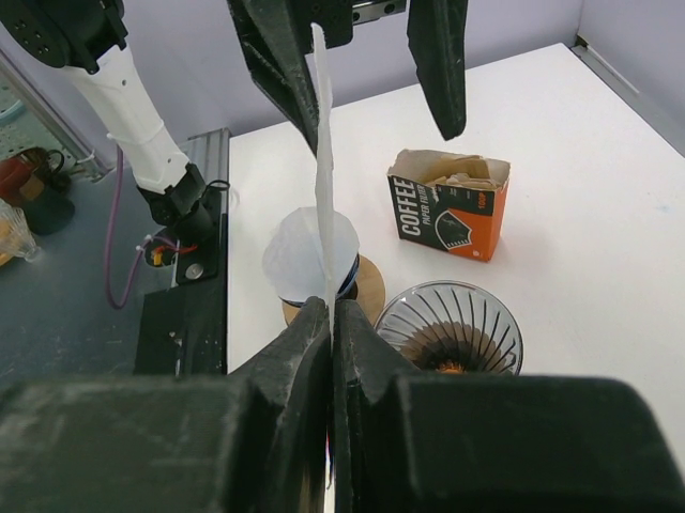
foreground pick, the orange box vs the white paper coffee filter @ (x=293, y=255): the white paper coffee filter
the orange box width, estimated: 141 mm
